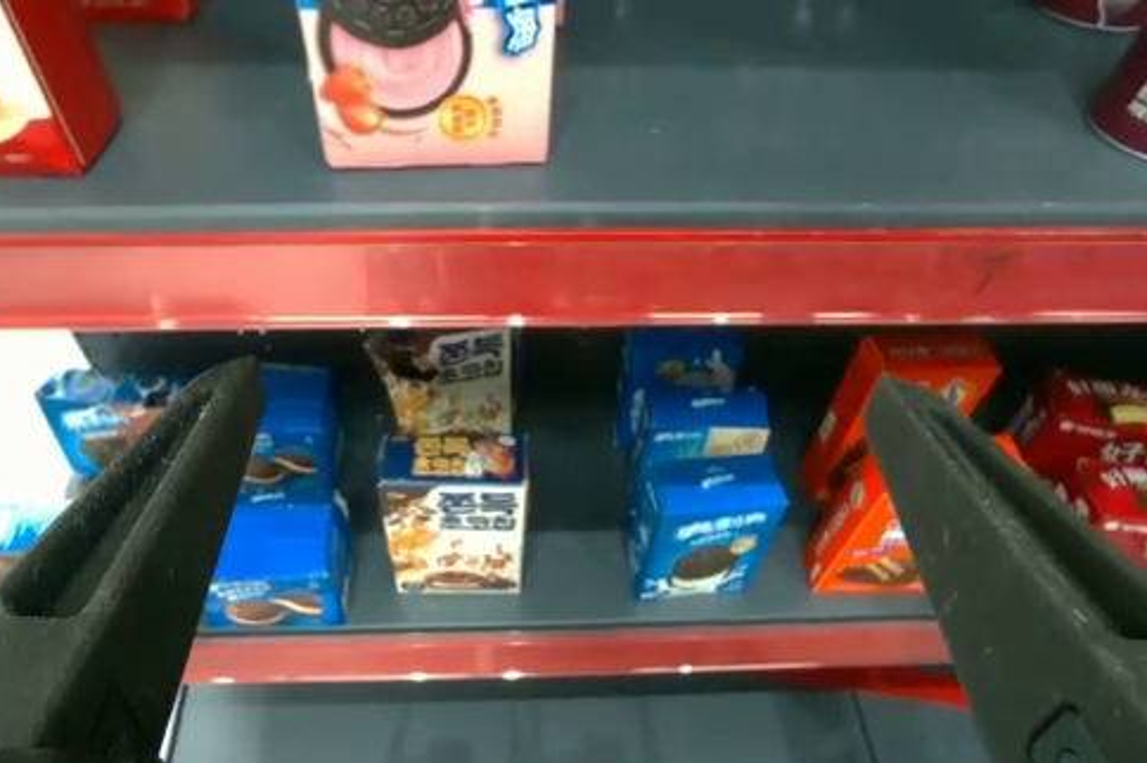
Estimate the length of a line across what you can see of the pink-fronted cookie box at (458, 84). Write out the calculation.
Real size ~ 9.4 cm
Edge pixels: (311, 84), (550, 84)
Size in pixels = 550 - 311 = 239 px
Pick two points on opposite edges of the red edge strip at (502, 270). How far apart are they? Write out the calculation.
Real size ~ 3.6 cm
Edge pixels: (502, 231), (502, 321)
Size in pixels = 321 - 231 = 90 px
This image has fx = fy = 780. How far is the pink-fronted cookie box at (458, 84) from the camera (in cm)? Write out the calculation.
Distance from the camera = focal length * real size / size in pixels = 780 * 9.4 / 239 = 30.7 cm
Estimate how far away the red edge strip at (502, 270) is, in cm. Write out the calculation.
Distance from the camera = focal length * real size / size in pixels = 780 * 3.6 / 90 = 31.2 cm
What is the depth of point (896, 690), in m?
1.018
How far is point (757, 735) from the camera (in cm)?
99.5
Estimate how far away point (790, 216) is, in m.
0.312
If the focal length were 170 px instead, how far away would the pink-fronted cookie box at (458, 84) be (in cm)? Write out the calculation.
Distance from the camera = focal length * real size / size in pixels = 170 * 9.4 / 239 = 6.7 cm
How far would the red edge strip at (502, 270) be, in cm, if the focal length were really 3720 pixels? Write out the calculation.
Distance from the camera = focal length * real size / size in pixels = 3720 * 3.6 / 90 = 148.8 cm
